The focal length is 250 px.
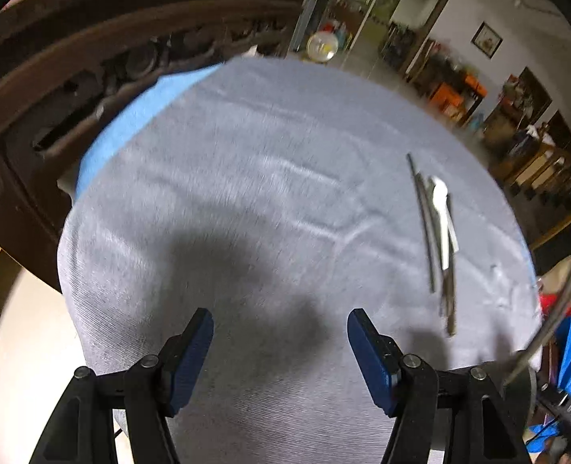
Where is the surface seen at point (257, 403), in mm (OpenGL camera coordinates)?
(-17, -108, -129)

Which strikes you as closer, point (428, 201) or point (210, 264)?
point (210, 264)

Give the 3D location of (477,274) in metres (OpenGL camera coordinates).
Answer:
(0.265, -0.052, -0.260)

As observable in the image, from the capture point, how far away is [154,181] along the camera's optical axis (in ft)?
0.624

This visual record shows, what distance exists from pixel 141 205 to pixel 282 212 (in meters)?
0.119

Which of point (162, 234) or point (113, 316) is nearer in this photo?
point (113, 316)

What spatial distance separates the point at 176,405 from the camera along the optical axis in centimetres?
5.8

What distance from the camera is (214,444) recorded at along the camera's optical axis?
106 millimetres

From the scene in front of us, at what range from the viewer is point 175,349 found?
0.247ft

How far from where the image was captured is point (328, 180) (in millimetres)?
252

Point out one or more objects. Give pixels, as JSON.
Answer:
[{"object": "dark carved wooden cabinet", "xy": [58, 94]}]

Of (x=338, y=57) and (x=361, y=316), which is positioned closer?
(x=361, y=316)

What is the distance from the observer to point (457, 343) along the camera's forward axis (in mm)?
195

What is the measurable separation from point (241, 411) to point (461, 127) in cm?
455.2

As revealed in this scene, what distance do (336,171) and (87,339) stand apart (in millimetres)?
278

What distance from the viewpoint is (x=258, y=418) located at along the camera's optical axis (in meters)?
0.123

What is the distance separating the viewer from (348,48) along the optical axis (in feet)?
10.641

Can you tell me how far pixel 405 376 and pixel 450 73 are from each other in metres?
4.354
